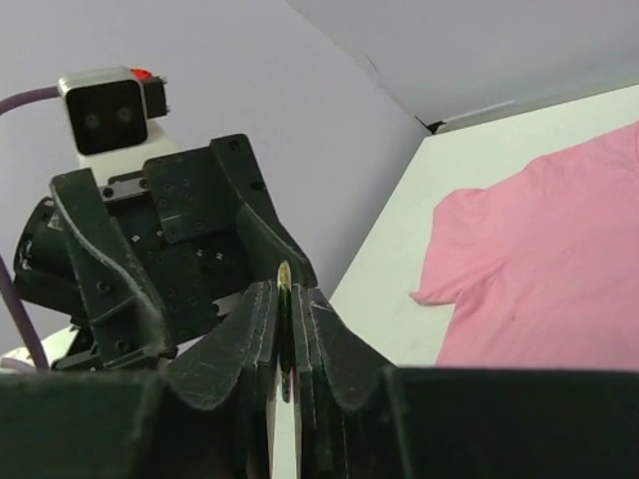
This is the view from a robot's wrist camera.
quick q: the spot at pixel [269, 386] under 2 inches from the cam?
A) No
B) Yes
A) No
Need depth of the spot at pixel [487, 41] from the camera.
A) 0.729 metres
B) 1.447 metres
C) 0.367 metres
A) 0.729 metres
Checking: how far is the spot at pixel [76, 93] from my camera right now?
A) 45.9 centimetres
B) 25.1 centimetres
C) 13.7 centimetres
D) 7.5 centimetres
B) 25.1 centimetres
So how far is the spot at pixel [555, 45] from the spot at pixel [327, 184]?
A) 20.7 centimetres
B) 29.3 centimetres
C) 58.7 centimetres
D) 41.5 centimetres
D) 41.5 centimetres
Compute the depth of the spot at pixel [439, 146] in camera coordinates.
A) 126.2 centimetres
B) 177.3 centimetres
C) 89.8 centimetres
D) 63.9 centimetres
C) 89.8 centimetres
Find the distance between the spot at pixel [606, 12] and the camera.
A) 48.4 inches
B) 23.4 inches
B) 23.4 inches
